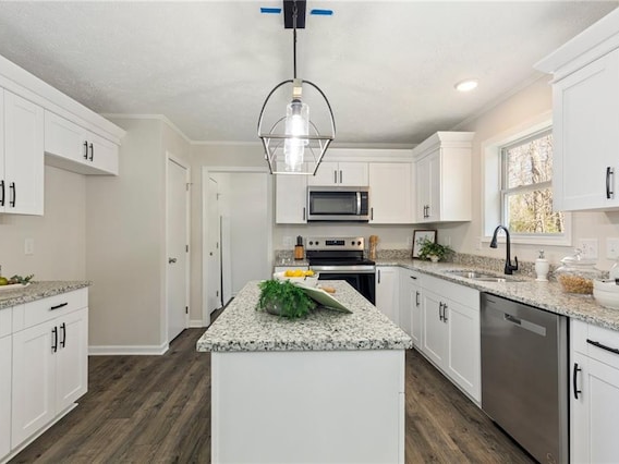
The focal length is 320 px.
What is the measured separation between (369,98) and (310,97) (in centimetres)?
53

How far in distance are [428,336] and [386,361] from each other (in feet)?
7.13

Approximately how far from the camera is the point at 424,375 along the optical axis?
284cm

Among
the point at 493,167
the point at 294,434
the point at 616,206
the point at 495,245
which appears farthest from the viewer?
the point at 493,167

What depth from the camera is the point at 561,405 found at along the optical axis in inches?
60.9

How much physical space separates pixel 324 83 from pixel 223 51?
0.82 meters

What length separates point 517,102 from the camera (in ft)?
8.90

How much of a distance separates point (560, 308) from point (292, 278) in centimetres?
129

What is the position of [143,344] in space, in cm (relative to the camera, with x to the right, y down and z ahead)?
(-171, 116, 328)

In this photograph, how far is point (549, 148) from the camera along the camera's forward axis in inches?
99.9

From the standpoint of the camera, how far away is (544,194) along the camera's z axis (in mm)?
2611

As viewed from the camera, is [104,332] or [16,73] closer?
[16,73]

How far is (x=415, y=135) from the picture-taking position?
4.04 meters

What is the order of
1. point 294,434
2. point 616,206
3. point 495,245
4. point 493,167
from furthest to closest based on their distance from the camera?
point 493,167
point 495,245
point 616,206
point 294,434

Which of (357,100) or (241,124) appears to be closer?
(357,100)

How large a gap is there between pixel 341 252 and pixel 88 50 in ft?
10.5

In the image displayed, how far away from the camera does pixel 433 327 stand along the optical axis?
295 centimetres

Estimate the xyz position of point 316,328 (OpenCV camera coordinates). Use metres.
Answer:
(0.03, 0.37, 1.23)

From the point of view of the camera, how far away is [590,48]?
64.9 inches

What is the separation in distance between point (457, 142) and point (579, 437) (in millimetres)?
2686

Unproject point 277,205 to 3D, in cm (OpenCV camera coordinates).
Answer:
(-40, -33, 397)

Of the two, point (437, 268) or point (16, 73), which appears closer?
point (16, 73)

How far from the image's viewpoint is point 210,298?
178 inches
